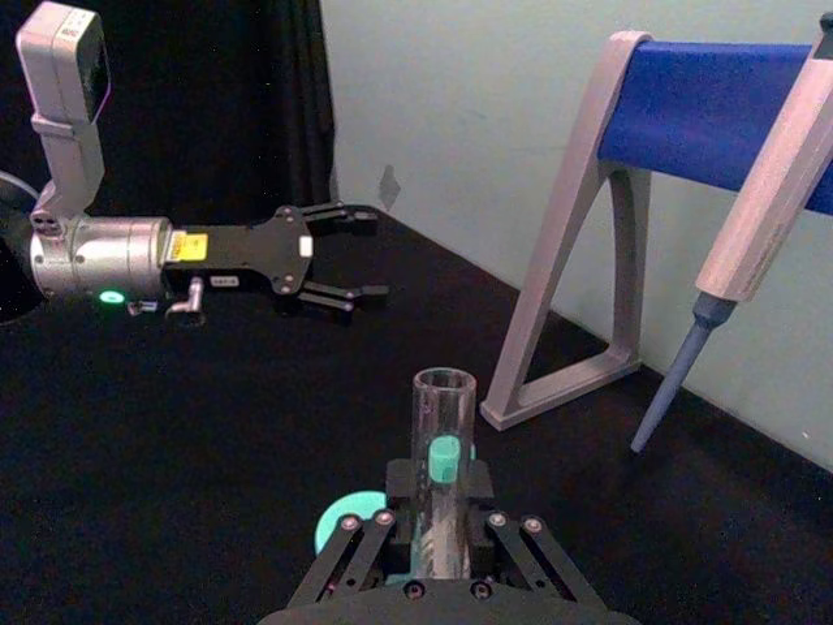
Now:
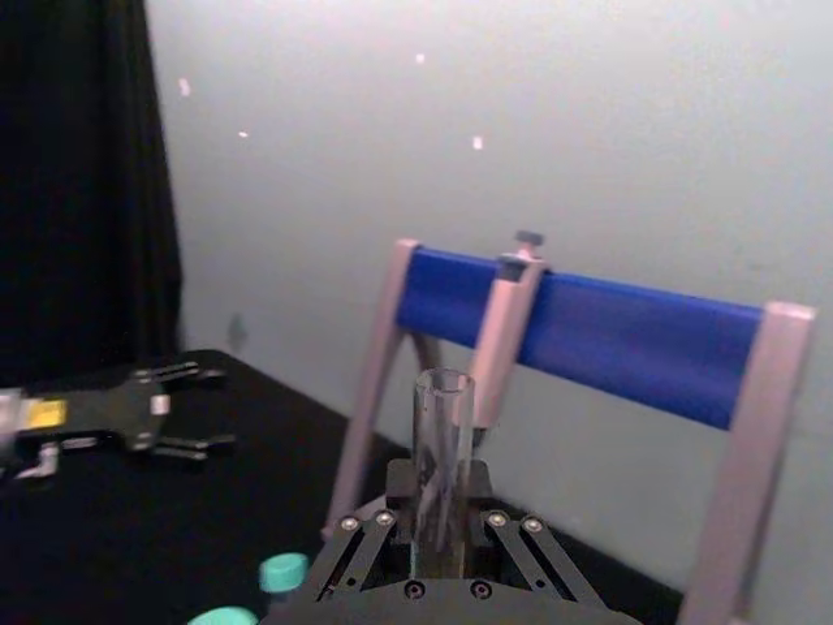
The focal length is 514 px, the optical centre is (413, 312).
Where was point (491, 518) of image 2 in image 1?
on the gripper
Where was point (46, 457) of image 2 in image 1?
[193, 293]
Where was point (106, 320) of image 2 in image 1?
[262, 173]
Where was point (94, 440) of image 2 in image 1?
[239, 280]
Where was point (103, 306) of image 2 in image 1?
[259, 158]
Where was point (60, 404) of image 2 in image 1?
[204, 238]
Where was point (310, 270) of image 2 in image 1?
[474, 107]
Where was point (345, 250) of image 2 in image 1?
[520, 78]
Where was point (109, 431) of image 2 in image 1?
[255, 271]
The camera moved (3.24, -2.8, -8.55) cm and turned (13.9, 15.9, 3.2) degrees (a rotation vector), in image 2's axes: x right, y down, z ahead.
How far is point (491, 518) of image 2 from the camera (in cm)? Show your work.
In image 1: it moves with the camera, so can't triangulate
Estimated depth ≈ 13.9 cm
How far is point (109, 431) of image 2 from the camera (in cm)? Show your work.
In image 1: (255, 271)
Lens distortion: small
Without the rotation = (255, 271) rotated by (-13.9, -15.9, -3.2) degrees = (77, 415)
Parallax in x = 77 − 109 = -32 px
Pixels from centre = 77 − 413 = -336 px
Depth = (focal length × move right − pixels from centre × move ahead) / parallax = (514 × 3.24 − (-336) × (-8.55)) / (-32) = (1665.36 − 2872.8) / (-32) = -1207.44 / (-32) = 37.7 cm
